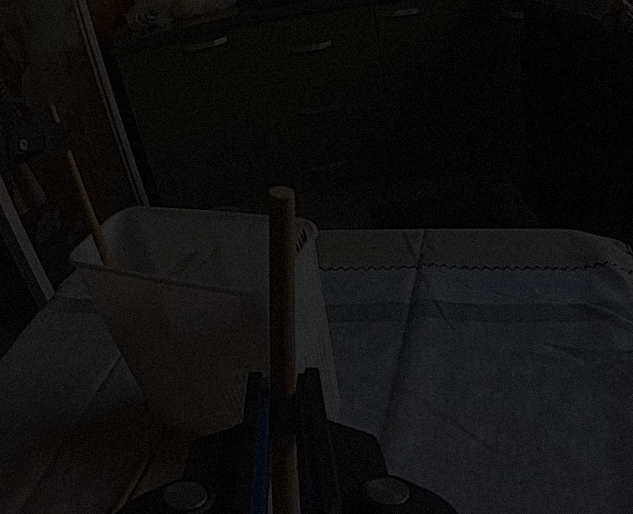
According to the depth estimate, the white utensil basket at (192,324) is 277 mm from the camera.
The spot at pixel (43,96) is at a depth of 1164 mm.
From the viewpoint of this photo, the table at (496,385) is 368 mm away.
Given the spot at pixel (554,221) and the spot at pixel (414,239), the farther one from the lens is the spot at pixel (554,221).
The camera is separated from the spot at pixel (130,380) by 430 mm.
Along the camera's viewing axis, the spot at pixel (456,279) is 475 mm out.
